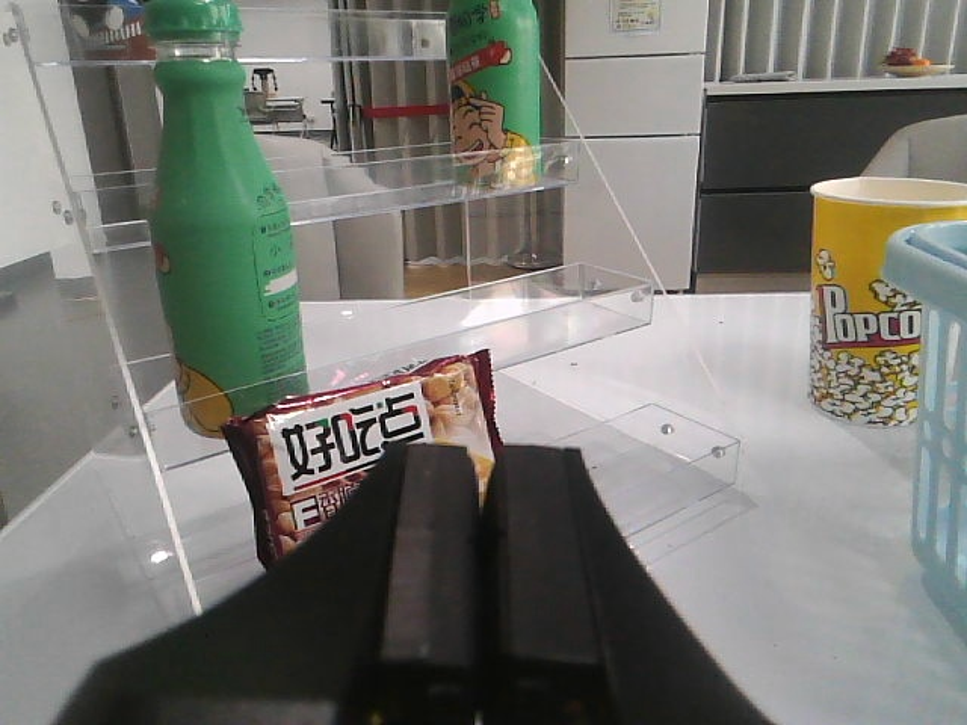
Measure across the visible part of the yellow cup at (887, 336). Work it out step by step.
True span ≈ 19.6 cm
Opposite edges: (887, 425), (889, 179)
Apparent span = √((889 - 887)² + (425 - 179)²) = 246 px
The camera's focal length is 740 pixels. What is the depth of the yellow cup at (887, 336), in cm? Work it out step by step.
Distance from the camera = focal length · true span / apparent span = 740 · 19.6 / 246 = 59.0 cm
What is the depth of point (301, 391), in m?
0.377
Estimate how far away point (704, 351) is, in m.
0.752
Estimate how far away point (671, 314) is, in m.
0.865
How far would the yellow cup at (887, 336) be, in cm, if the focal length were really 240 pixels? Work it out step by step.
Distance from the camera = focal length · true span / apparent span = 240 · 19.6 / 246 = 19.1 cm
